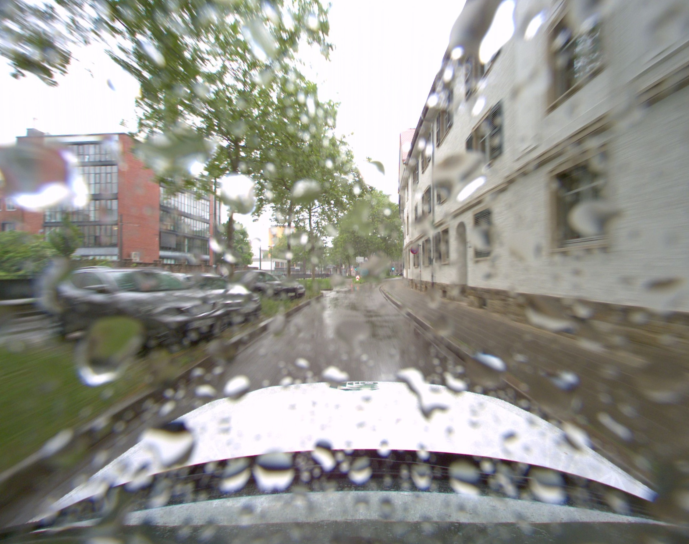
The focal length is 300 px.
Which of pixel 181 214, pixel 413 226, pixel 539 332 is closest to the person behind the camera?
pixel 539 332

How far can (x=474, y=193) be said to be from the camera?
34.0ft

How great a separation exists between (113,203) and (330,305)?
134ft

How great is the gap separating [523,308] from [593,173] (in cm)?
320

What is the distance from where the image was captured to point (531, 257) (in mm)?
6839

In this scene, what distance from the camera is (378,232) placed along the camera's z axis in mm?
57725

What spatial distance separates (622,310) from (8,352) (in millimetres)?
8695

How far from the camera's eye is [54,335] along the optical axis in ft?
15.2

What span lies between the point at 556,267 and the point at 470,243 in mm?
4875

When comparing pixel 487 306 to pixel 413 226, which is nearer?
pixel 487 306

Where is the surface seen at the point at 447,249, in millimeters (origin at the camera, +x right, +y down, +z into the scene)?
(5042, -1097, 14335)

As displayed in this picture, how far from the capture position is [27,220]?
120ft

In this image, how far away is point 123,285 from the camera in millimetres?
5440

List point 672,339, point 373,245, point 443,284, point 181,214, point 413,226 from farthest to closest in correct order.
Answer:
point 373,245, point 181,214, point 413,226, point 443,284, point 672,339

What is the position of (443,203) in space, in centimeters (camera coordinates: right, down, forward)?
(479, -329, 1416)

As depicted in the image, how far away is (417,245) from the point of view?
64.2ft

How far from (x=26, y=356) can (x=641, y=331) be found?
8.38 m

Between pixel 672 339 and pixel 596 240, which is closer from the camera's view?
pixel 672 339

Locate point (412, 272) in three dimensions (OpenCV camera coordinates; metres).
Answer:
(5.49, 0.06, 23.71)

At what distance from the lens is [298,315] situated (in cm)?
958

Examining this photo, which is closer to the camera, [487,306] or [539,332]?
[539,332]

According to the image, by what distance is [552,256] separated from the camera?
6.13 m

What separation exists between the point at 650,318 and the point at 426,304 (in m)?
7.21
